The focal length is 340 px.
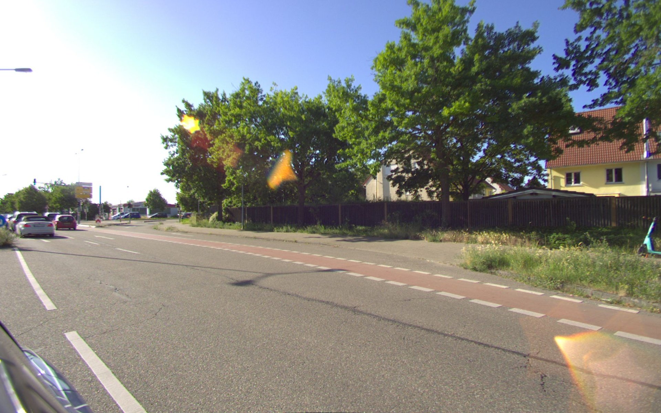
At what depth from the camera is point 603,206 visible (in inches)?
584

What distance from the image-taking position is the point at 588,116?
1210cm

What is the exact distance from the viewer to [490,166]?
24016 millimetres

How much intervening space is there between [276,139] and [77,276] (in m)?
14.9

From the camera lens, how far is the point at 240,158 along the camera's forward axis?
22.8 meters

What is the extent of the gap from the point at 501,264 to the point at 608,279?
2.71m

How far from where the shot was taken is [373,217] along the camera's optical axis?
23.7 meters

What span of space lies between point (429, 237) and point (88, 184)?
5216cm

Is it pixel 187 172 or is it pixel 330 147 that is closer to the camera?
pixel 330 147

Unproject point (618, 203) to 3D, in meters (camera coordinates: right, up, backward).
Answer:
(12.38, 0.08, -14.52)

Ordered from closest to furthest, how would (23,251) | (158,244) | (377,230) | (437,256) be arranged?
(437,256) < (23,251) < (158,244) < (377,230)

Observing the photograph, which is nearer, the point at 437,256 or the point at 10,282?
the point at 10,282

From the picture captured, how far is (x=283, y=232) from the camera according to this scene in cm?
2539

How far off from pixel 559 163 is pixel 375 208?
18.4 metres

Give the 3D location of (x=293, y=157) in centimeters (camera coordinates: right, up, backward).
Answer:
(-213, 317, -2315)

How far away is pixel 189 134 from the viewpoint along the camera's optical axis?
105 ft

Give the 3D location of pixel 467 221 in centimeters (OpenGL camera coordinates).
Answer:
(803, -91, -1949)

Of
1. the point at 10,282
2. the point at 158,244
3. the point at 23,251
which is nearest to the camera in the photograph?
the point at 10,282

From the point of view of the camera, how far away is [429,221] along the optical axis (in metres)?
20.3

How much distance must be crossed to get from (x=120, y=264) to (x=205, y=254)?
340cm

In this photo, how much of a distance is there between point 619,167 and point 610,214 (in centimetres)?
2219

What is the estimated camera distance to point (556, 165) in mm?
29820
